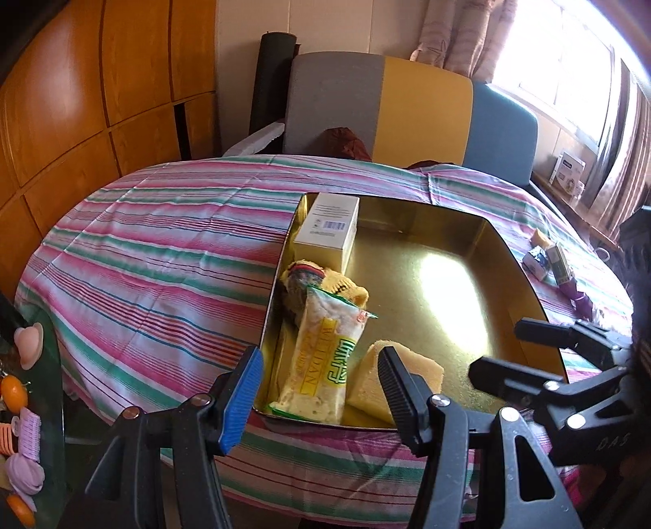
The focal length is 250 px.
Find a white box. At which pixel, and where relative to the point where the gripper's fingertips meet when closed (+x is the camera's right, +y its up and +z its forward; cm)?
(327, 232), offset (0.8, 8.7, 11.3)

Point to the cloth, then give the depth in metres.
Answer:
[162, 252], 0.300 metres

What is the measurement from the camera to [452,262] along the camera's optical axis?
309 millimetres

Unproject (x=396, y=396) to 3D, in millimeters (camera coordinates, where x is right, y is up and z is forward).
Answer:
(29, -43, 87)

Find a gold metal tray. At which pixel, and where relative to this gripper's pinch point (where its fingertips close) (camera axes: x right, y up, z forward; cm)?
[505, 260], offset (23.9, 6.6, 12.8)

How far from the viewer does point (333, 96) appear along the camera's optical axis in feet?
2.565

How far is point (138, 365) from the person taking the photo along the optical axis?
0.616ft

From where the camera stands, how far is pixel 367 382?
0.160 meters

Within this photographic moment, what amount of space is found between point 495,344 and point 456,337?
5.4 centimetres

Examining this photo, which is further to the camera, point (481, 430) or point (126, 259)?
point (126, 259)

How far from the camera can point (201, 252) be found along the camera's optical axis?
302 millimetres

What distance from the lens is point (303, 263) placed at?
0.698 feet

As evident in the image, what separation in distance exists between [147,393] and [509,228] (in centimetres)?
63.7

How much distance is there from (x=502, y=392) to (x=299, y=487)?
0.150 m

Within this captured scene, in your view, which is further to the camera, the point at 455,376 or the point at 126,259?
the point at 126,259

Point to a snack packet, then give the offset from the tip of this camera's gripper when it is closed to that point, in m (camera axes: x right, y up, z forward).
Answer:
(325, 358), offset (0.004, -0.016, 0.037)

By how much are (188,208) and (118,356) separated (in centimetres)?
27.8

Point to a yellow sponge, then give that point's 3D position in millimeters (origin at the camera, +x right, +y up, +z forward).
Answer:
(368, 385), at (33, -68, 159)

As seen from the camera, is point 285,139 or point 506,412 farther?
point 285,139

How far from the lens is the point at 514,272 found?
0.780 ft

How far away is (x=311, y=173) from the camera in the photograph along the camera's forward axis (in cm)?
46.4

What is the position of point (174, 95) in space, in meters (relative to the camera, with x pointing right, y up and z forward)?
(-0.637, 0.825, 0.716)
